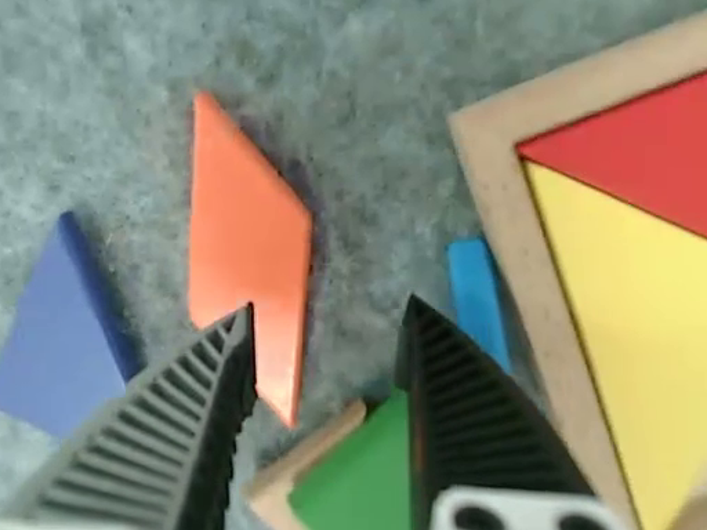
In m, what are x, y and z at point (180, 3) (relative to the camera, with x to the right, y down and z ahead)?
(-0.032, -0.048, 0.113)

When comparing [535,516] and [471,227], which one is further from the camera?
[471,227]

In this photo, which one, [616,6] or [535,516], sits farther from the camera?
[616,6]

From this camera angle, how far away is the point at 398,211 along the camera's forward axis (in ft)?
0.414

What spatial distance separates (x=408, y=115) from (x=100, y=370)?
0.079 meters

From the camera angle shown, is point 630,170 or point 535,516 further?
point 630,170

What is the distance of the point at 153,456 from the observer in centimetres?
8.3

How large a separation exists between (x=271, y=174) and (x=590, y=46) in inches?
2.54

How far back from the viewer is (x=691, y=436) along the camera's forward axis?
0.136 meters

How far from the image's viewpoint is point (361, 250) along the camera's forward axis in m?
0.128

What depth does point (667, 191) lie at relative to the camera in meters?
0.118

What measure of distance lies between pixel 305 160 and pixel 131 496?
6.9 centimetres

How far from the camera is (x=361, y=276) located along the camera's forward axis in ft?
0.425

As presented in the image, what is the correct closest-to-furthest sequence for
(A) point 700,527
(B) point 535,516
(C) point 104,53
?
(B) point 535,516 → (C) point 104,53 → (A) point 700,527

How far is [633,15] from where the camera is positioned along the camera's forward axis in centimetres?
11.9

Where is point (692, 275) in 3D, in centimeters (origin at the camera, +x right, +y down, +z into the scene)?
(6.3, 0.2, 12.2)

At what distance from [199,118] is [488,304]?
0.210 feet

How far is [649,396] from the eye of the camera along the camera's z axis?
0.431 ft

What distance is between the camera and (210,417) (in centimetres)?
9.0

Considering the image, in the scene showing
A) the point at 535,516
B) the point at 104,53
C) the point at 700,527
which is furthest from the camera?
the point at 700,527

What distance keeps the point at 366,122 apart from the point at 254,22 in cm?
2.8

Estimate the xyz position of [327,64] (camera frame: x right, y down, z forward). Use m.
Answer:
(-0.005, -0.038, 0.118)

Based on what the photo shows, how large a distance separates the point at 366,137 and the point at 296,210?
21mm
